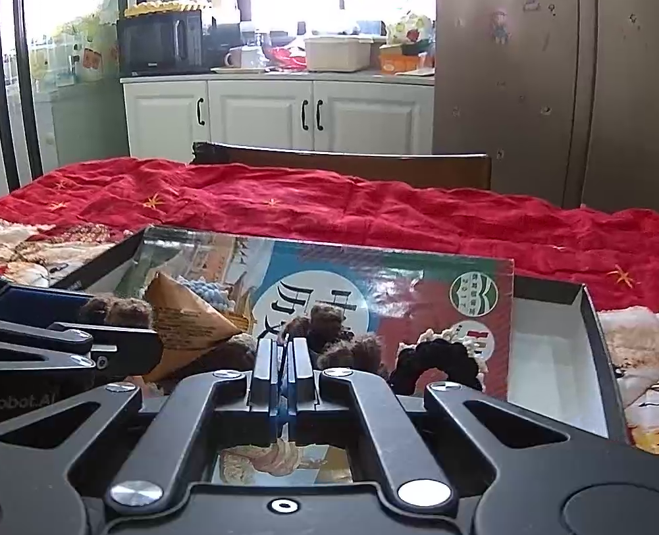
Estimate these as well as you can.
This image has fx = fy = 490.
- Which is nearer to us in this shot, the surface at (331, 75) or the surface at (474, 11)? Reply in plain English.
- Of the surface at (331, 75) and the surface at (474, 11), the shallower in depth is the surface at (474, 11).
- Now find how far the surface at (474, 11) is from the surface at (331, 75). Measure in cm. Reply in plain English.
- Measured in 3D, the distance from the surface at (331, 75) to the surface at (474, 11) is 66.2 cm.
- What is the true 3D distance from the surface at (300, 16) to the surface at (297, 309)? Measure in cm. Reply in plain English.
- The Euclidean distance from the surface at (300, 16) to the surface at (297, 309) measures 208.3 cm.
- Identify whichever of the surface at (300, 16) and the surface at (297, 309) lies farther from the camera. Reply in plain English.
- Of the surface at (300, 16) and the surface at (297, 309), the camera is farther from the surface at (300, 16).
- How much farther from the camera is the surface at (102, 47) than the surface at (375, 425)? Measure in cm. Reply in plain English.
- The front-to-back separation from the surface at (375, 425) back to the surface at (102, 47) is 183.0 cm.
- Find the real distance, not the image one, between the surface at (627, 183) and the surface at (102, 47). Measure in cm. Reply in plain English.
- Straight-line distance, the surface at (627, 183) to the surface at (102, 47): 215.1 cm.
